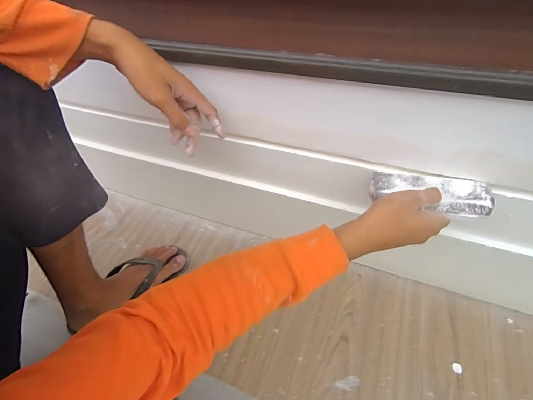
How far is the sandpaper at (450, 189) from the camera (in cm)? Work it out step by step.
Edges: (369, 186), (494, 201)
Actual size ≈ 16.9 cm
Size in the image = √((494 − 369)² + (201 − 186)²) = 126 px
Focal length ≈ 280 px
Depth = focal length × actual size ÷ size in the image = 280 × 16.9 ÷ 126 = 37.6 cm
